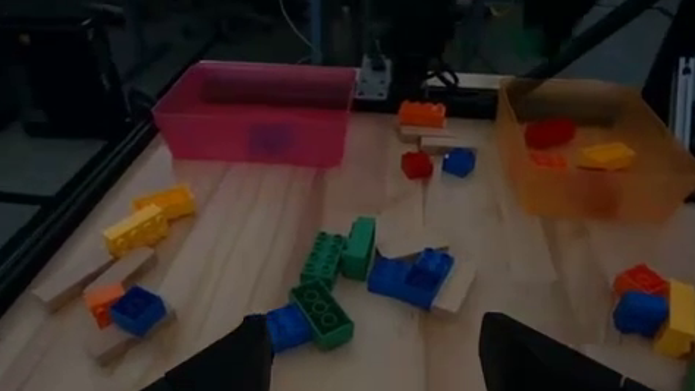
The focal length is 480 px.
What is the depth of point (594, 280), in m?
0.47
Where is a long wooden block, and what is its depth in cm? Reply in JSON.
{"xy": [59, 290], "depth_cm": 44.1}
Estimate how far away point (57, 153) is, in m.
2.30
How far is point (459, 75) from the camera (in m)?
0.85
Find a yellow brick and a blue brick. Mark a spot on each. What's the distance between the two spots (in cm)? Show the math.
Yellow brick: at (609, 155), depth ~ 60.9 cm
Blue brick: at (286, 322), depth ~ 40.5 cm
Gap across the image ~ 43.6 cm
Depth gap = 60.9 - 40.5 = 20.4 cm
Total distance = sqrt(gap across the image**2 + depth gap**2) = sqrt(43.6**2 + 20.4**2) = 48.1 cm
